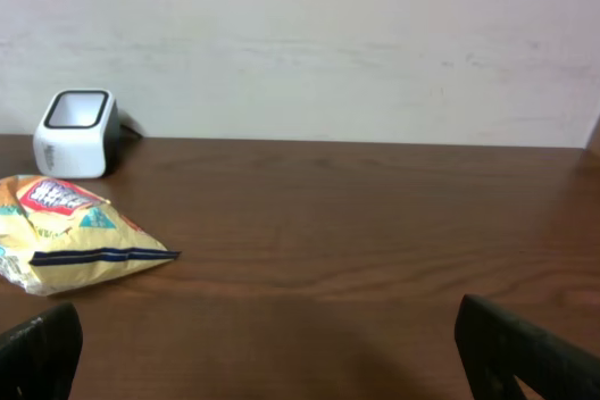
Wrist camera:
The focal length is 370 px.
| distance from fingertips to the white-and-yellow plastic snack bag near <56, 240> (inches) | 10.4 |
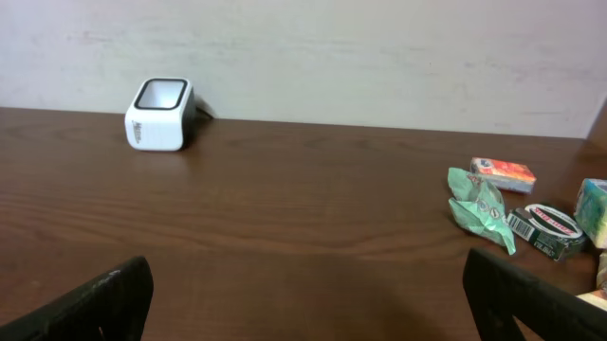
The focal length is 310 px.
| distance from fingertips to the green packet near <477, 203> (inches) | 13.5 |
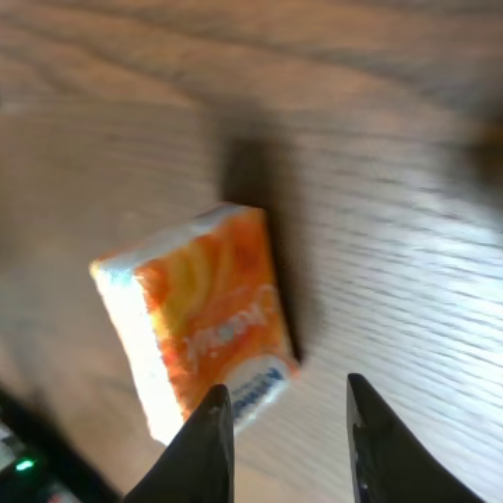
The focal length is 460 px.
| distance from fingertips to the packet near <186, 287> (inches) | 2.0 |
